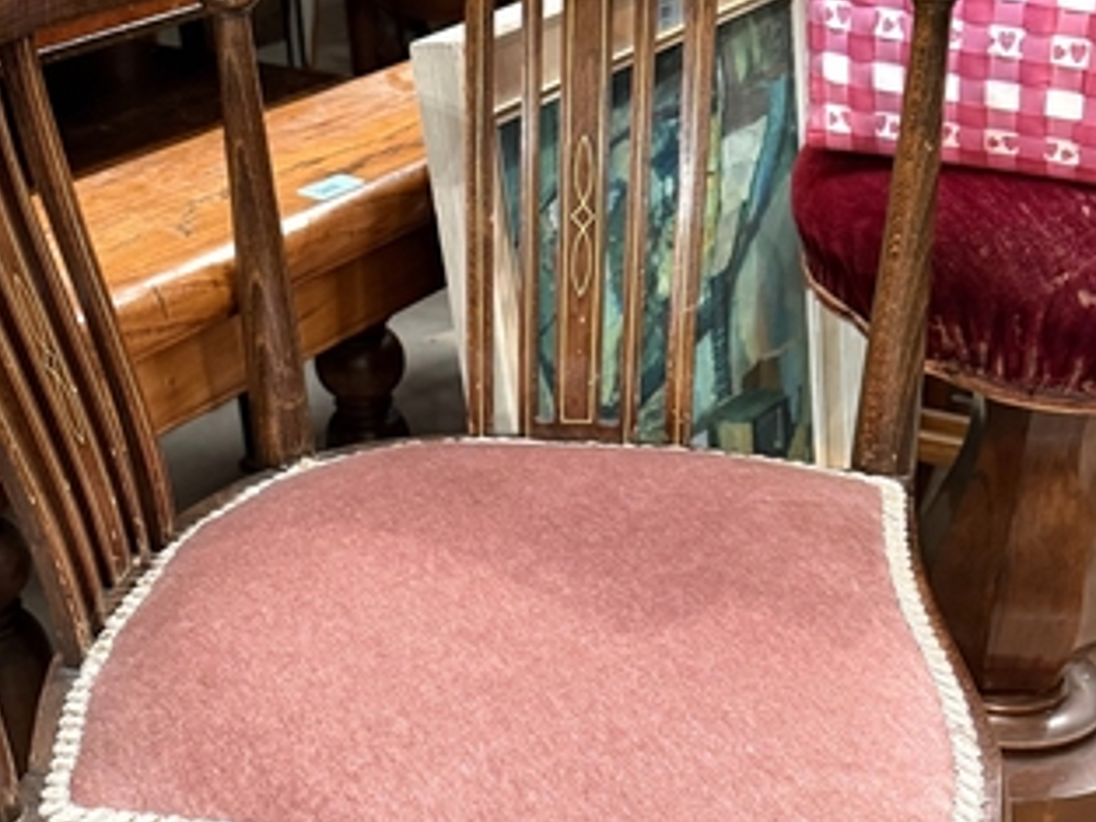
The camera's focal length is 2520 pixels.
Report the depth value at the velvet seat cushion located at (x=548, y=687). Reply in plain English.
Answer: Somewhere near 121 centimeters.
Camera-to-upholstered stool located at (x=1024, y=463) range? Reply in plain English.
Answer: It's roughly 167 centimeters from the lens.
